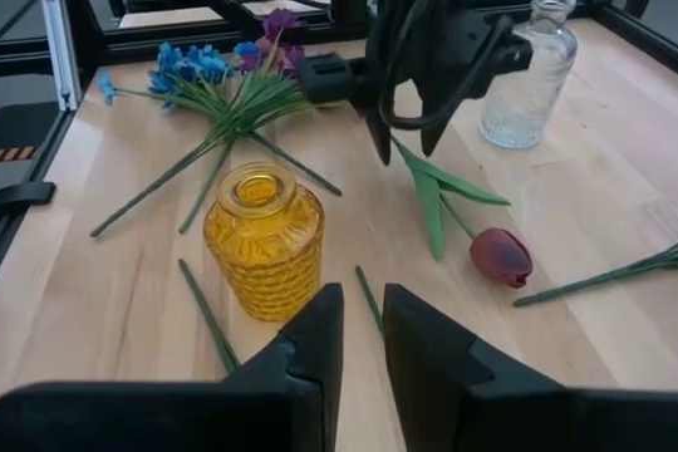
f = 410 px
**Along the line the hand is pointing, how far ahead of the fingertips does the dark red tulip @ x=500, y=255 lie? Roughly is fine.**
Around 16 cm.

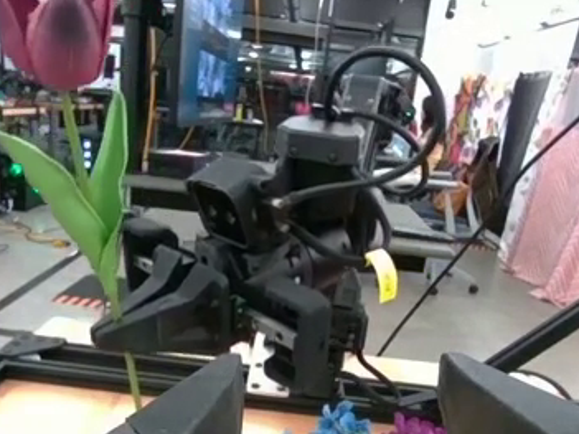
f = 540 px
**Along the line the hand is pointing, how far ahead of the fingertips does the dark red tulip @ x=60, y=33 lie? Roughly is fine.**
Around 17 cm.

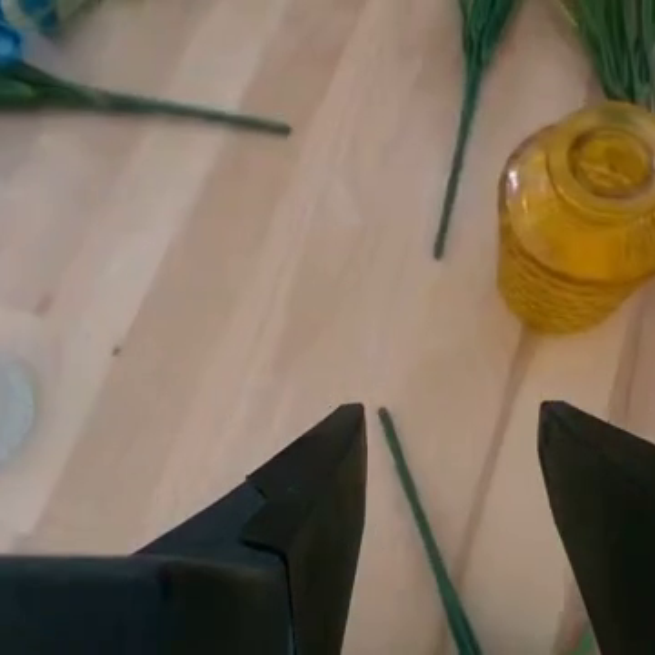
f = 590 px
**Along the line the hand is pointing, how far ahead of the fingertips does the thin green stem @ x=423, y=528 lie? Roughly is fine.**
Around 11 cm.

